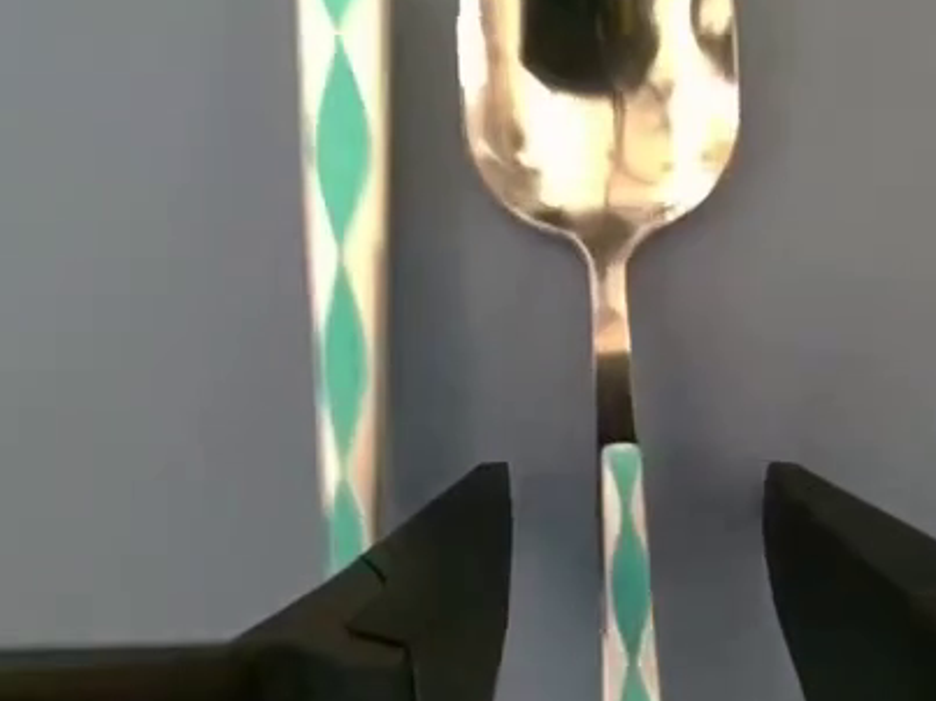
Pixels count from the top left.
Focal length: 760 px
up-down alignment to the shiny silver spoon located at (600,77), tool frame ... up 6 centimetres
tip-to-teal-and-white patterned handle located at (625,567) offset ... left 0 centimetres, down 1 centimetre, back 0 centimetres
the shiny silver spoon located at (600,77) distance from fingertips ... 6 centimetres
